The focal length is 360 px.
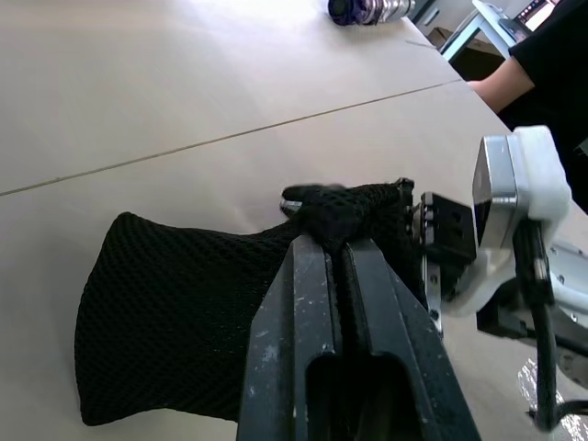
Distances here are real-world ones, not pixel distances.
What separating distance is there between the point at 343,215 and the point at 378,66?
43.3 cm

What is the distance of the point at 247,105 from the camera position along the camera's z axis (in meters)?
0.30

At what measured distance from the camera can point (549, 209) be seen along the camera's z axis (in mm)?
130

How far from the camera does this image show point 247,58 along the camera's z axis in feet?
1.09

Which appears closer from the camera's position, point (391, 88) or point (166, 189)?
point (166, 189)

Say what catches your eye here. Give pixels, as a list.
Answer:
- mesh fabric (175, 304)

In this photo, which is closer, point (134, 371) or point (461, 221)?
point (134, 371)

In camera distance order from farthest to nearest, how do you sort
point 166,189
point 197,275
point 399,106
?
point 399,106 > point 166,189 > point 197,275

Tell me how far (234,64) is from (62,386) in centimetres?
27.2

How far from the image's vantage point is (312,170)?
0.972 feet

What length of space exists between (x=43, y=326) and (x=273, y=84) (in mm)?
262

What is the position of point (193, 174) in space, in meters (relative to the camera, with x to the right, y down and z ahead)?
(-0.065, -0.031, 0.236)

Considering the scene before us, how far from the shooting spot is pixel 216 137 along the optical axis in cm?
26.3

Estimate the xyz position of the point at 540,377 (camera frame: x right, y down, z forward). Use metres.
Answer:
(0.088, 0.055, 0.126)

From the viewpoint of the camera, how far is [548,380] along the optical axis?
4.81 inches

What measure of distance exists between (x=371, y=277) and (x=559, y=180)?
0.345 ft

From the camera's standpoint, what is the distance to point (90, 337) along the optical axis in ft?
0.45

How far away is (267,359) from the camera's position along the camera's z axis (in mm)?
58
